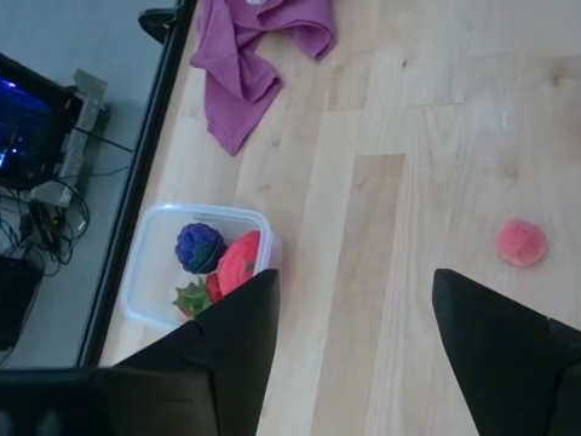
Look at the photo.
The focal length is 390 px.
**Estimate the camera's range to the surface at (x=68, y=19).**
Roughly 117.4 in.

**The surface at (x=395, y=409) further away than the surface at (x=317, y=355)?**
no

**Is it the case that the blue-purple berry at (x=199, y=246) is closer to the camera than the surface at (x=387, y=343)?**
no

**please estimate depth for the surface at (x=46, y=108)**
Roughly 84.4 in from the viewpoint.

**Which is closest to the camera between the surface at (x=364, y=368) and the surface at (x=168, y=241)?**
Going with the surface at (x=364, y=368).

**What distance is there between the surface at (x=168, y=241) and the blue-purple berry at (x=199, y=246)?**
My estimate is 2.9 in.

